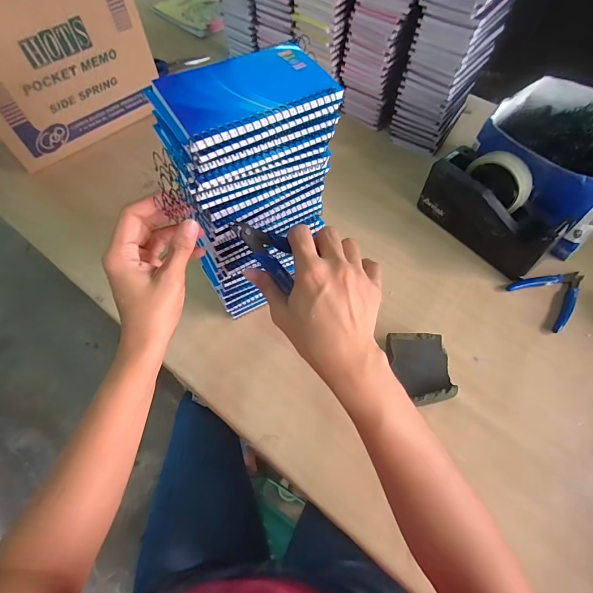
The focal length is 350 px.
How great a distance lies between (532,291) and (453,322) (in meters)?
0.145

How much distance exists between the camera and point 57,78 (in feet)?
2.012

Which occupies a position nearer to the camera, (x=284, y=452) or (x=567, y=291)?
(x=284, y=452)

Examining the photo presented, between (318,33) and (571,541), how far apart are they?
2.785ft

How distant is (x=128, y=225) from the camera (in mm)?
289

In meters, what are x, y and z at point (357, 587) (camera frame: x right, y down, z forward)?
(0.086, 0.406, 0.485)

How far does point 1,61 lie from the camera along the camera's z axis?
54.6 centimetres

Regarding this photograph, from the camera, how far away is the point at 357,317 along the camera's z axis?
277 mm

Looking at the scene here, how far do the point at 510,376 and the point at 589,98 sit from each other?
18.81 inches

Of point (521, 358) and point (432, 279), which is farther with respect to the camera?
point (432, 279)

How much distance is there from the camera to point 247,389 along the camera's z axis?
0.461 meters

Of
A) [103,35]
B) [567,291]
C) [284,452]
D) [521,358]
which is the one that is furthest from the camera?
[103,35]

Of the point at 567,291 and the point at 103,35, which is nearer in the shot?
the point at 567,291

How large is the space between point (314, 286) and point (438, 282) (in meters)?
0.350

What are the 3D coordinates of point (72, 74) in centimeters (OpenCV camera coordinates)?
(-40.2, -39.9, 62.4)

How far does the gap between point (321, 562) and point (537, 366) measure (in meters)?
0.408

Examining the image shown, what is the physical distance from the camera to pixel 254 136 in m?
0.274

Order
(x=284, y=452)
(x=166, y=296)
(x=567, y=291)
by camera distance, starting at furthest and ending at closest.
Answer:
(x=567, y=291) > (x=284, y=452) > (x=166, y=296)

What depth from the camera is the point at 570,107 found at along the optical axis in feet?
1.896

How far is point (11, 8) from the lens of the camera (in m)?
0.515

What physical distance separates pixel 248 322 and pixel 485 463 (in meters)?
0.352

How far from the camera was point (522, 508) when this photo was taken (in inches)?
15.80

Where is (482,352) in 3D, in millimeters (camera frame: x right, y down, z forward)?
(262, 79, 489)
